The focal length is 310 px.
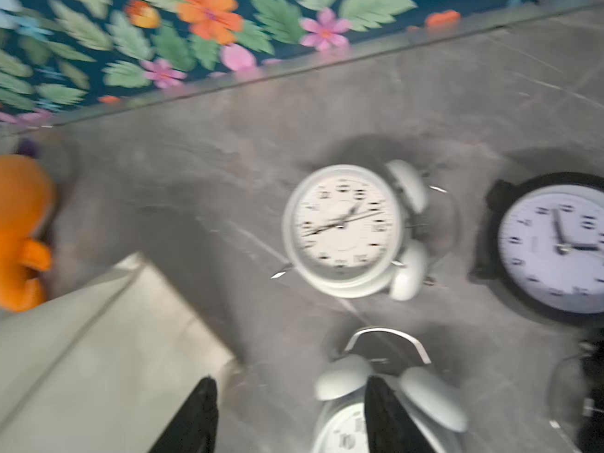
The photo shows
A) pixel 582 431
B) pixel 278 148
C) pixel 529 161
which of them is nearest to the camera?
pixel 582 431

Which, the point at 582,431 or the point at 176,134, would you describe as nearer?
the point at 582,431

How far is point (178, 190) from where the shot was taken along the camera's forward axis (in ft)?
1.31

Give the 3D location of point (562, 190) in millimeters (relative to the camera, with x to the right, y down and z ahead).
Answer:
(193, -25, 244)

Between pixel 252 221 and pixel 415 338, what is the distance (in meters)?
0.20

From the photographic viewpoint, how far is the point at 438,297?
0.936 ft

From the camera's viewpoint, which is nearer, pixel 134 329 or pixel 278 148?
pixel 134 329

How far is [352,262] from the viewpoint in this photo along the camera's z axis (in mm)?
268

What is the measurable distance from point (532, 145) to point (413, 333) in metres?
0.19

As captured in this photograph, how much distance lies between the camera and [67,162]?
0.48 meters

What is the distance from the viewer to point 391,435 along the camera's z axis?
0.07 m

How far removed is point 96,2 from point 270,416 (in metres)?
0.45

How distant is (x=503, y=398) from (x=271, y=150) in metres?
0.31

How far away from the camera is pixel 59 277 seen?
430mm

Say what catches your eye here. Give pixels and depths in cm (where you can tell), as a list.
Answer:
- white bell clock (345, 228): 27.4 cm
- bag (40, 380)

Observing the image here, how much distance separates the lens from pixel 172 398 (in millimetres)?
249

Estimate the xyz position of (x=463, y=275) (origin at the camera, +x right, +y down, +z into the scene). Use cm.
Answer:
(14.0, 4.0, 28.3)

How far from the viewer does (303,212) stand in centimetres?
28.6
